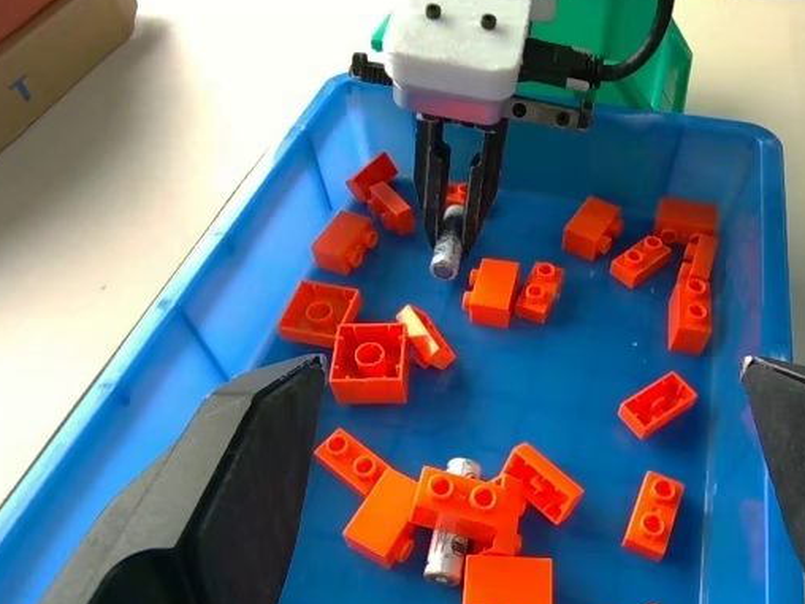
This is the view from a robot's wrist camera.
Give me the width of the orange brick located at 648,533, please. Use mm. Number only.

15

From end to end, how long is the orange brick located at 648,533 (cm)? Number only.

2.9

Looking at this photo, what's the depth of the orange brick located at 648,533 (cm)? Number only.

21.8

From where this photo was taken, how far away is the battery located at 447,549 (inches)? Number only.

8.5

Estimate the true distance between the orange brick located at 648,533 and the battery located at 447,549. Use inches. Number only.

2.8

